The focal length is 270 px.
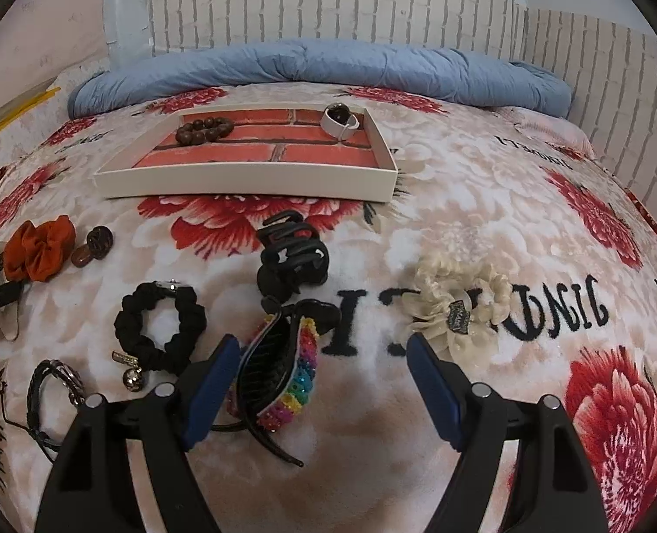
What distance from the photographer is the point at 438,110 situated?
0.552 meters

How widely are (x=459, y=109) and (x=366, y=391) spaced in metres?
0.827

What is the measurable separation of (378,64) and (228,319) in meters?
0.826

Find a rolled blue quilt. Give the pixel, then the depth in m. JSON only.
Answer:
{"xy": [321, 70], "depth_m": 0.647}

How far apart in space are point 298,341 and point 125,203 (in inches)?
10.12

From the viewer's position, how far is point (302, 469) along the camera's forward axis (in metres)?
0.094

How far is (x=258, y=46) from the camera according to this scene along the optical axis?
628 mm

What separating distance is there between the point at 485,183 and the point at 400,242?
0.183 metres

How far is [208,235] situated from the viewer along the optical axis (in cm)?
20.2

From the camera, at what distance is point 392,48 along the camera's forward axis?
666 millimetres

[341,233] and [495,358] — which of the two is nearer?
[495,358]

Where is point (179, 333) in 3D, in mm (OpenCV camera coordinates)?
(-83, 38, 131)

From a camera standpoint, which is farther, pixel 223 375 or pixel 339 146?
pixel 339 146

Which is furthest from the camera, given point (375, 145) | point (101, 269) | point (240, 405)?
point (375, 145)

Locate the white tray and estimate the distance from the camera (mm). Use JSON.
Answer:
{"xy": [251, 182], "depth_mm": 230}

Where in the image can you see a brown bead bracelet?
(205, 129)

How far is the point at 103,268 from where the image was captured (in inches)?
6.69

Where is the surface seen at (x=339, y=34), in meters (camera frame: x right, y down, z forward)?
(0.056, -1.015, 0.853)

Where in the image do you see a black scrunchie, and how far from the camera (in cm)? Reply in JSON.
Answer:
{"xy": [159, 326], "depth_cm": 14.1}

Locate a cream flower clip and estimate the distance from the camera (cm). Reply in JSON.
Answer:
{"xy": [457, 304], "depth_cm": 15.3}

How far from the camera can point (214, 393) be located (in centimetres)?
7.7

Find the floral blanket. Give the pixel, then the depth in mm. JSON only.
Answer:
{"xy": [474, 186], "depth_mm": 282}

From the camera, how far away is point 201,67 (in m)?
0.611
